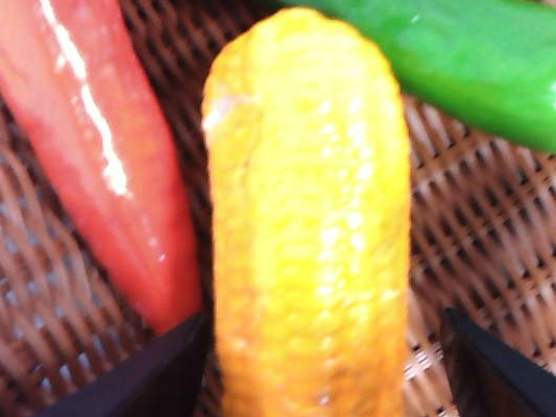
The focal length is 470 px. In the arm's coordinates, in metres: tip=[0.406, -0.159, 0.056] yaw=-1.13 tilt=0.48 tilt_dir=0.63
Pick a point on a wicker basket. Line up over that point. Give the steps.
Wicker basket: pixel (534, 241)
Spot straight below the gripper: (329, 323)
Error right in the picture ~ 0.060 m
Error up in the picture ~ 0.021 m
Picture right, in the arm's axes = (cos(yaw), sin(yaw)) = (cos(-1.13), sin(-1.13)) = (0.427, -0.904)
Picture up, in the arm's axes = (-sin(yaw), cos(yaw)) = (0.904, 0.427)
Move = error right * picture right + error up * picture up = 0.060 * (0.427, -0.904) + 0.021 * (0.904, 0.427) = (0.045, -0.045) m
New position = tip + move = (0.406, -0.159) + (0.045, -0.045) = (0.451, -0.204) m
Length of the move = sqrt(0.045**2 + (-0.045)**2) = 0.064 m
Lined up already (within 0.02 m)? 0.064 >= 0.02, so no
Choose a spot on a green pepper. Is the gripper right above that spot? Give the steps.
Green pepper: pixel (521, 69)
Spot straight below the gripper: (329, 323)
Error right in the picture ~ 0.046 m
Error up in the picture ~ 0.059 m
Picture right, in the arm's axes = (cos(yaw), sin(yaw)) = (cos(-1.13), sin(-1.13)) = (0.427, -0.904)
Picture up, in the arm's axes = (-sin(yaw), cos(yaw)) = (0.904, 0.427)
Move = error right * picture right + error up * picture up = 0.046 * (0.427, -0.904) + 0.059 * (0.904, 0.427) = (0.073, -0.016) m
New position = tip + move = (0.406, -0.159) + (0.073, -0.016) = (0.479, -0.175) m
Length of the move = sqrt(0.073**2 + (-0.016)**2) = 0.075 m
Lined up (within 0.02 m)? 0.075 >= 0.02, so no
